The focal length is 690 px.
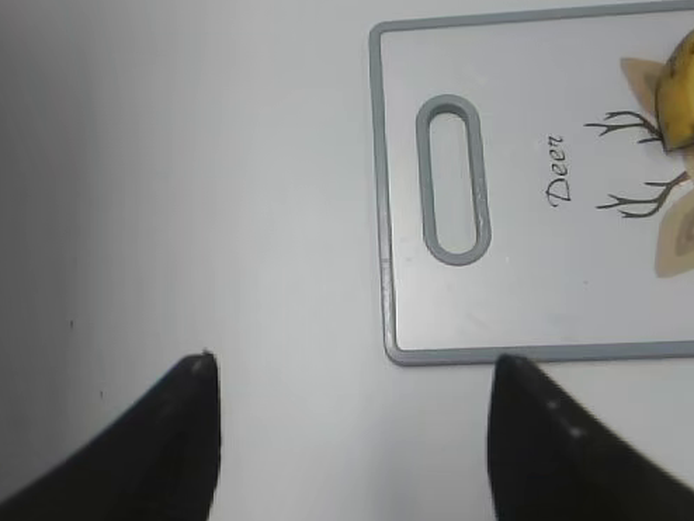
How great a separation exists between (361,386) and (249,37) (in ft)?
0.81

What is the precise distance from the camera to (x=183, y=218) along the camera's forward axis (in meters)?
0.44

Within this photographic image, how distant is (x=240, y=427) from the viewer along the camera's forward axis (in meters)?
0.41

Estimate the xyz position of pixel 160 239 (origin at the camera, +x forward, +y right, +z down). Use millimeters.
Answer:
(441, -119, -14)

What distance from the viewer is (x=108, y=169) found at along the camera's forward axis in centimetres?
45.4

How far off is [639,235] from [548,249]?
0.176ft

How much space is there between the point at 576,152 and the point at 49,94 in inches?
13.88

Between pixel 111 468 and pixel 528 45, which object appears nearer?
pixel 111 468

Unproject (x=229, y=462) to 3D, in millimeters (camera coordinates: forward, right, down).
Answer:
(408, -68, 117)

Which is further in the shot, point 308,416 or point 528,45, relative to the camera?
point 528,45

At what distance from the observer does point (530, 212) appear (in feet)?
1.38

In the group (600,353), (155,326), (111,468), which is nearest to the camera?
(111,468)

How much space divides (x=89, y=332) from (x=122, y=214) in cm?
7.7

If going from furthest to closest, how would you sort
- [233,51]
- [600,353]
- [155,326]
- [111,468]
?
[233,51]
[155,326]
[600,353]
[111,468]

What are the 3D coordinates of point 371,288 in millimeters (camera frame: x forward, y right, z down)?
(423, 15, 17)

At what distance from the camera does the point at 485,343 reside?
408mm

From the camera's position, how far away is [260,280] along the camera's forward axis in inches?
16.92

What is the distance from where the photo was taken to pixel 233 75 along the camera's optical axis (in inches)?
18.18

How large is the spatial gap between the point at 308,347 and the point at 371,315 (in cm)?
4.3

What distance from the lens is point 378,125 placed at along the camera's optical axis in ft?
1.45

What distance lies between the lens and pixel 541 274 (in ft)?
1.36

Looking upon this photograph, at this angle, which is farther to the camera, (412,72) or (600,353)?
(412,72)

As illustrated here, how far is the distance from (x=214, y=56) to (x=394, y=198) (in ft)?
0.53
